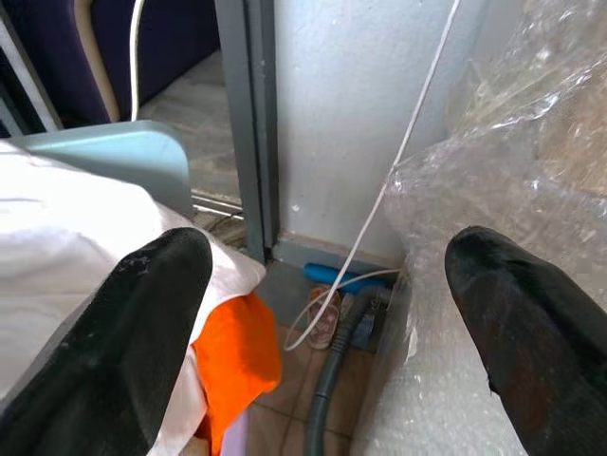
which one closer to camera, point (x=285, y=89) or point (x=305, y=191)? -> point (x=285, y=89)
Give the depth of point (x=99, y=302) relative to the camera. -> 6 cm
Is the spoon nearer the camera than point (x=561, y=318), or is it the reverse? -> no spoon in view
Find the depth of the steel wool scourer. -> not found
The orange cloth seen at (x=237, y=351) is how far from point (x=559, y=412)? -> 21 cm
